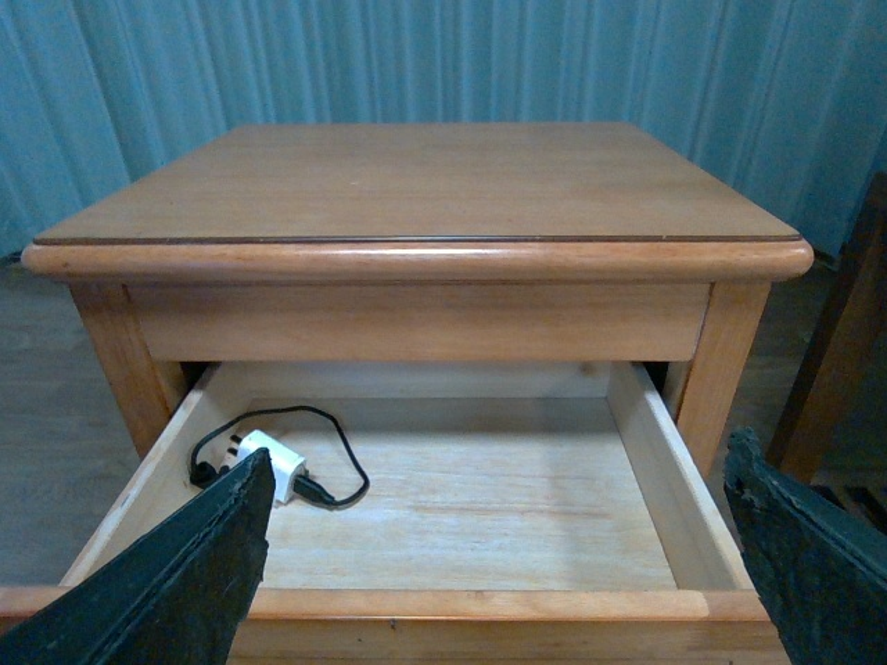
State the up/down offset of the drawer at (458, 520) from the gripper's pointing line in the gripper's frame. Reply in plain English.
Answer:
23.5 cm down relative to the gripper axis.
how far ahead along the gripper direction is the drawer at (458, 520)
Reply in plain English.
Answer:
Approx. 19.7 cm.
